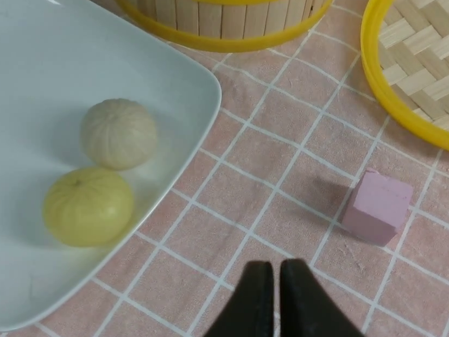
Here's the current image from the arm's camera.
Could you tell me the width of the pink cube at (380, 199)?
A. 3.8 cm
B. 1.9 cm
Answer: A
